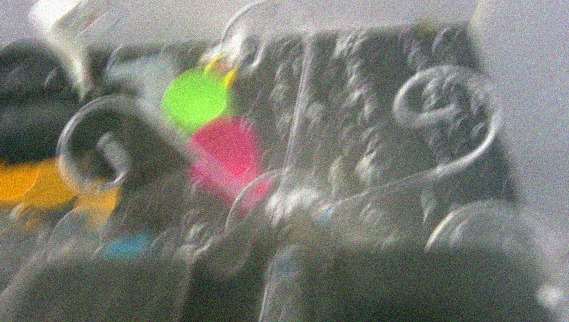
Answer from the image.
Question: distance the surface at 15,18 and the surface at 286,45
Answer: 20.0 inches

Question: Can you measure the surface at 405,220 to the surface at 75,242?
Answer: 17.4 inches

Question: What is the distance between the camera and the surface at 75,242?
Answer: 12.4 inches

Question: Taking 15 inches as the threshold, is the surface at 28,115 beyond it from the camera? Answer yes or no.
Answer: no

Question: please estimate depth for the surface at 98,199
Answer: 20.3 inches

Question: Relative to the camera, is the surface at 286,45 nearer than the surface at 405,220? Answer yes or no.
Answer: no

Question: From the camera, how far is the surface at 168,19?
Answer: 22.7 inches

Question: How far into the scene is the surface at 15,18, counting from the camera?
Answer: 22.1 inches

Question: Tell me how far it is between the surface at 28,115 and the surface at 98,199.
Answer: 13.3 inches

